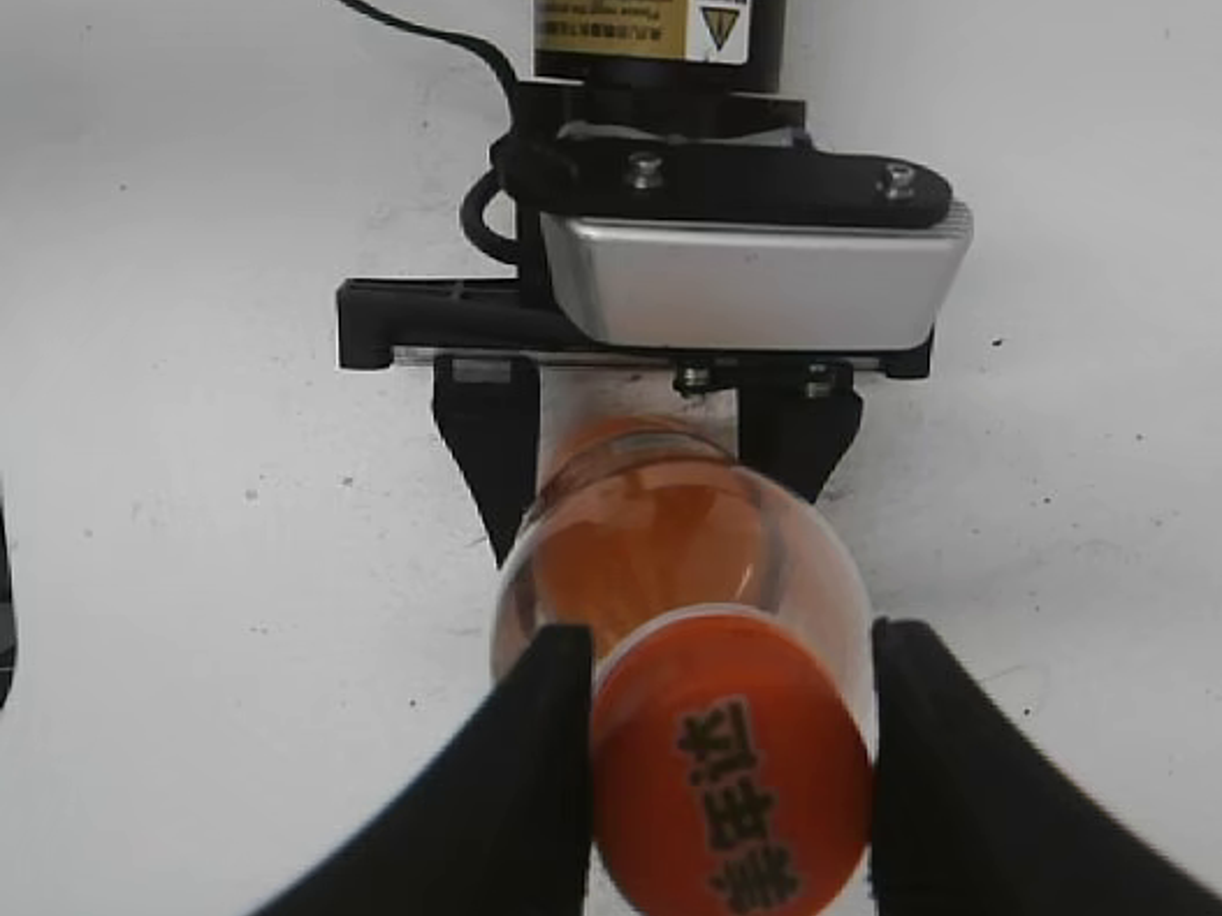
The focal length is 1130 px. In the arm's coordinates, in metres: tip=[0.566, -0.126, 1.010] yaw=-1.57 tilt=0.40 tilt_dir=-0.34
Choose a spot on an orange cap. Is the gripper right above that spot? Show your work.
Orange cap: at (731, 771)
Spot straight below the gripper: (736, 723)
Error right in the image ≈ -0.003 m
Error up in the image ≈ 0.001 m
Image right, in the arm's axes = (cos(yaw), sin(yaw)) = (cos(-1.57), sin(-1.57)) = (0.001, -1.000)
Image up, in the arm's axes = (-sin(yaw), cos(yaw)) = (1.000, 0.001)
Move = error right × image right + error up × image up = -0.003 × (0.001, -1.000) + 0.001 × (1.000, 0.001) = (0.001, 0.003) m
Target = tip + move = (0.566, -0.126) + (0.001, 0.003) = (0.567, -0.123) m
Length of the move = √(0.001² + 0.003²) = 0.003 m
Lined up (within 0.02 m)? 0.003 < 0.02, so yes
